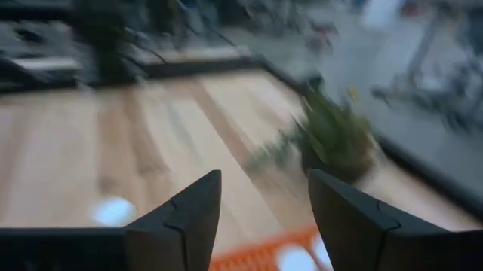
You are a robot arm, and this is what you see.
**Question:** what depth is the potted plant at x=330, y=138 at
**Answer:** About 26.4 cm.

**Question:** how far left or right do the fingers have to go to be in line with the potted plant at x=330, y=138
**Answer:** Right by 8.5 cm.

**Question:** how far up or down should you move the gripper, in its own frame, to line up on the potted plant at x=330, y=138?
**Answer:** Down by 3.8 cm.

